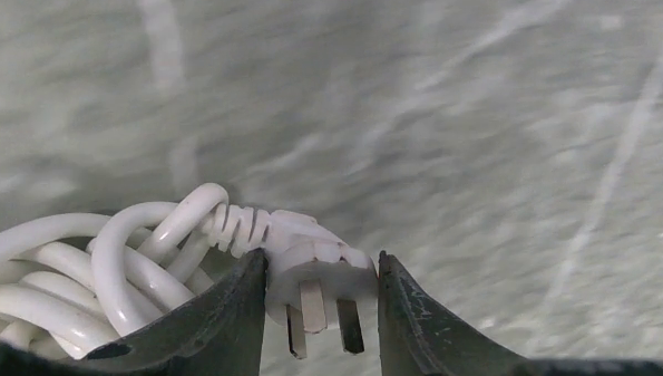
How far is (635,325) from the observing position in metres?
0.234

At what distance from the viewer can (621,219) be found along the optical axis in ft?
0.691

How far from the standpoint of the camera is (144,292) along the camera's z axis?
0.137 m

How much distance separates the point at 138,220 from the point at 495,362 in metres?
0.114

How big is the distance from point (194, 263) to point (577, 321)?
0.179 m

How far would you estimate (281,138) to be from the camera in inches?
6.33

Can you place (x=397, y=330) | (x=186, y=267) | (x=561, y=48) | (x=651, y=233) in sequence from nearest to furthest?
(x=397, y=330) < (x=186, y=267) < (x=561, y=48) < (x=651, y=233)

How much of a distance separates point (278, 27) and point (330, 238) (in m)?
0.067

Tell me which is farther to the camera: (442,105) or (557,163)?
(557,163)

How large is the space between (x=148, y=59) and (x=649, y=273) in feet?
0.778

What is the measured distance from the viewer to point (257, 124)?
0.516 ft

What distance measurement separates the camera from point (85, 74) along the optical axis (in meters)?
0.141

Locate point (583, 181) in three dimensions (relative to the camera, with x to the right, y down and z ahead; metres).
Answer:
(0.106, -0.003, 0.199)

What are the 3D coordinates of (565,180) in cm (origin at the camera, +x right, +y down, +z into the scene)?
(9.7, -0.3, 19.6)

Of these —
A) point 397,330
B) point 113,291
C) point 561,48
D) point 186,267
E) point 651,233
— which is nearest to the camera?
point 397,330

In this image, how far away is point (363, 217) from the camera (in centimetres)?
17.7

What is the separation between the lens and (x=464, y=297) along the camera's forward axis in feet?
0.657

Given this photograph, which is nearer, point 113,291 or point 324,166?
point 113,291

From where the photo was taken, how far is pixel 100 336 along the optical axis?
0.429 ft

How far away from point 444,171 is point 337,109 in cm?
4.8

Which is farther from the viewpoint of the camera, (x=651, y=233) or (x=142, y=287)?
(x=651, y=233)

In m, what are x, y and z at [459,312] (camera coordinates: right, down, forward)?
(0.055, 0.053, 0.202)

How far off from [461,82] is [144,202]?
0.379 feet
